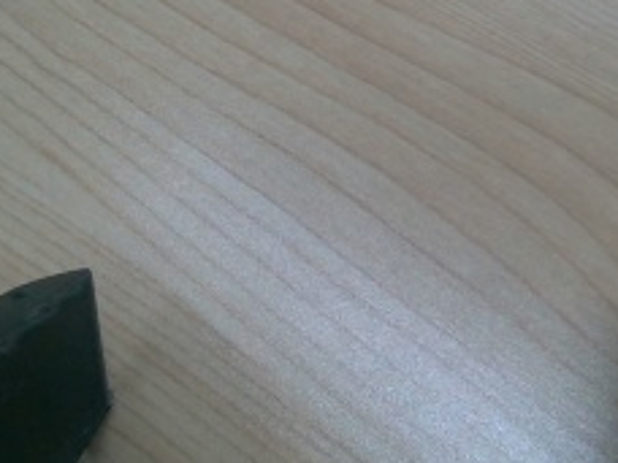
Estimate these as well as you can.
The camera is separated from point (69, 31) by 0.138 m.
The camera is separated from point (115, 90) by 0.129 m.
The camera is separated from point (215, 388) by 0.098 m.
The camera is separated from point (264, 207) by 0.114 m.
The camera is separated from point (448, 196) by 0.113 m.
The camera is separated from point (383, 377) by 0.097 m.
